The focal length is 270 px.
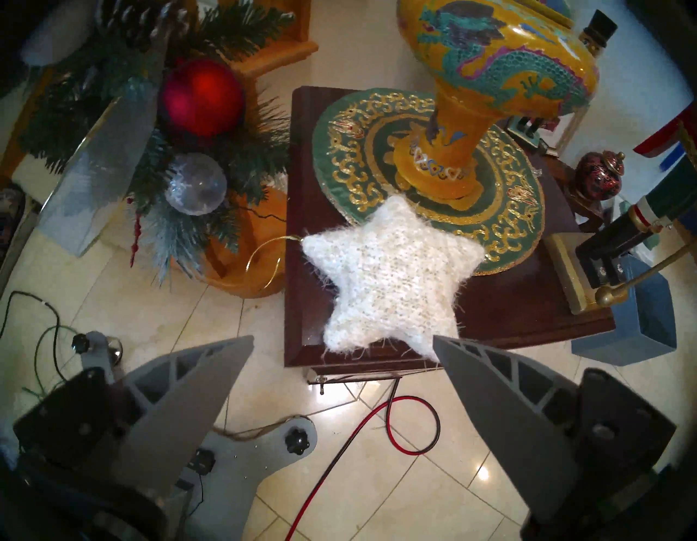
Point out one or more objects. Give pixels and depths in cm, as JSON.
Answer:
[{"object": "round green-and-gold mat", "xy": [339, 151], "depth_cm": 25.2}, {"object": "dark wooden cabinet", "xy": [501, 321], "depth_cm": 20.5}]

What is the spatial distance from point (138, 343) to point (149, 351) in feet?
0.156

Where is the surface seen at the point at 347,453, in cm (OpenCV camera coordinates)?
(0.9, 53.8, 72.1)

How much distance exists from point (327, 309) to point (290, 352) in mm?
38

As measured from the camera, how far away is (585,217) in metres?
1.054

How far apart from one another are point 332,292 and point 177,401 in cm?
13.3

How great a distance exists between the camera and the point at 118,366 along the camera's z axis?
0.728 metres

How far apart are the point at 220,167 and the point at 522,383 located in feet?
1.231

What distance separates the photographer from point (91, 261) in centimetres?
85.3

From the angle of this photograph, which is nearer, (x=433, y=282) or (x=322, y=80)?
(x=433, y=282)

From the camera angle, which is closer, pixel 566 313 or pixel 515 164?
pixel 566 313

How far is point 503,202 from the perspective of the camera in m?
0.257

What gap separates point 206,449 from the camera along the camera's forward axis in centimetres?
60.4

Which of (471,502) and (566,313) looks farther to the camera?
(471,502)

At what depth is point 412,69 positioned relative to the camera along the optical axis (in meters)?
0.860

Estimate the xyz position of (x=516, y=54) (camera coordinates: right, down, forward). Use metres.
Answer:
(0.087, -0.108, 0.109)

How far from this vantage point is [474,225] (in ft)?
0.784

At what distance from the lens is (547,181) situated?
0.291m
